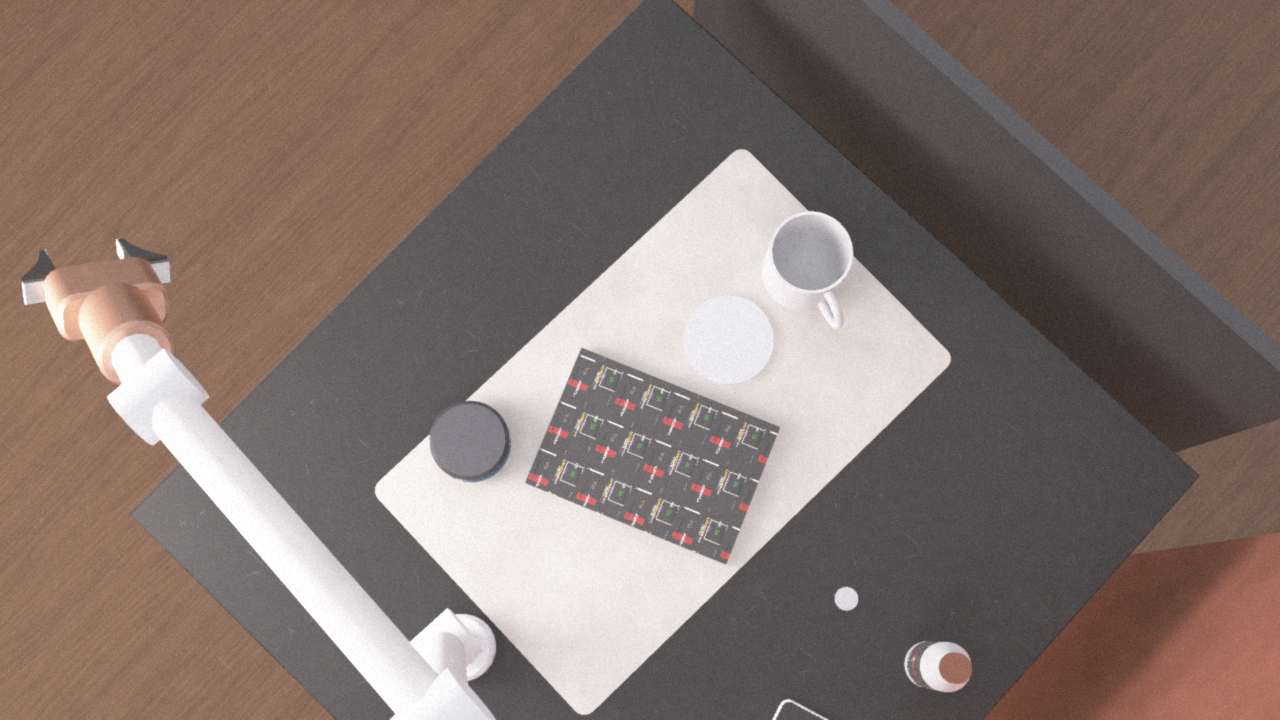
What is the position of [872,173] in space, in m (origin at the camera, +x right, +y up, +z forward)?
(0.295, 0.237, 2.059)

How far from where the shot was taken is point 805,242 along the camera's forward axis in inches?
70.15

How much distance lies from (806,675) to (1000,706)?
584 millimetres

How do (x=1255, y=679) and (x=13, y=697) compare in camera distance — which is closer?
(x=1255, y=679)

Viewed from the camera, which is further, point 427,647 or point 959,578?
point 959,578

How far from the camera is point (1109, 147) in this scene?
105.38 inches

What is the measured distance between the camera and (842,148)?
2.071 meters

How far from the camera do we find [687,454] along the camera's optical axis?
5.694 feet

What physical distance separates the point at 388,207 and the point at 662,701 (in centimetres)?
120.6

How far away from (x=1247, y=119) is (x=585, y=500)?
1.535 meters

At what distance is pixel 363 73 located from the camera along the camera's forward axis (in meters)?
2.688

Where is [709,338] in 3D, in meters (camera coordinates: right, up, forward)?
(0.076, 0.023, 1.764)

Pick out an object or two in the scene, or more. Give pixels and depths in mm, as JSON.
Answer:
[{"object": "book", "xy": [653, 455], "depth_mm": 1735}, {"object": "mug", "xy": [808, 264], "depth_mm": 1778}]

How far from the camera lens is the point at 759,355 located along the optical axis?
69.33 inches

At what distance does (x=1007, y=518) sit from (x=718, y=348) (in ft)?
1.180

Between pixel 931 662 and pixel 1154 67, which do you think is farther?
pixel 1154 67

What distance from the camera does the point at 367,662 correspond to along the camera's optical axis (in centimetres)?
115.7

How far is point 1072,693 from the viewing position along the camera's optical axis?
1.928 metres
